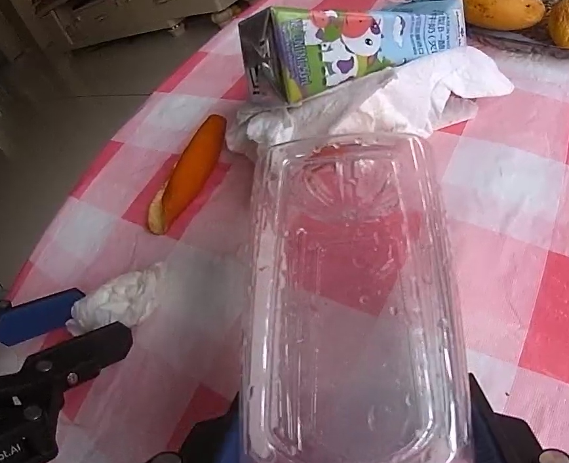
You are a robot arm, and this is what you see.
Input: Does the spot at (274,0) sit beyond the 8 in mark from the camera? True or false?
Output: True
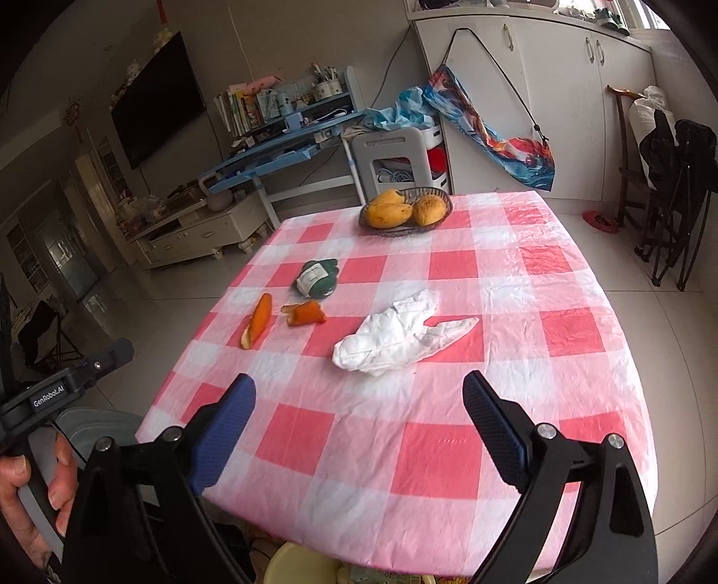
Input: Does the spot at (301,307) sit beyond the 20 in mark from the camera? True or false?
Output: False
